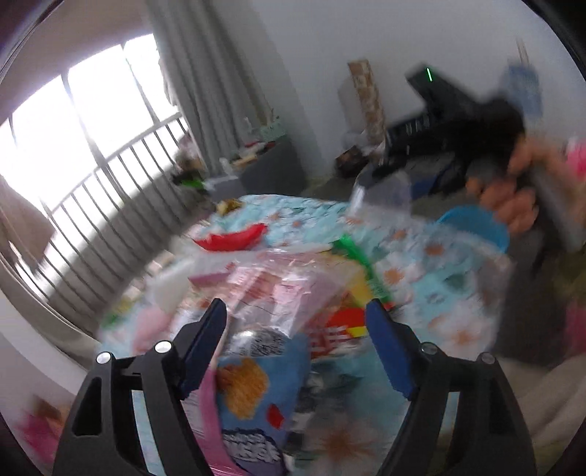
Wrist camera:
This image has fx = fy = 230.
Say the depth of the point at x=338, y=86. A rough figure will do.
151 cm
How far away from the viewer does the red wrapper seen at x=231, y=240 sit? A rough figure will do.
31 cm
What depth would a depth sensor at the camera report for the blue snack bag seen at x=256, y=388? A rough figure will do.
12 cm
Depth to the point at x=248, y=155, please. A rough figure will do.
128 cm
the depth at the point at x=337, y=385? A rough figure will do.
18 cm
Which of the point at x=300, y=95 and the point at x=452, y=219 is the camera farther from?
the point at x=300, y=95
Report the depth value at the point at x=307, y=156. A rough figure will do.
156 cm
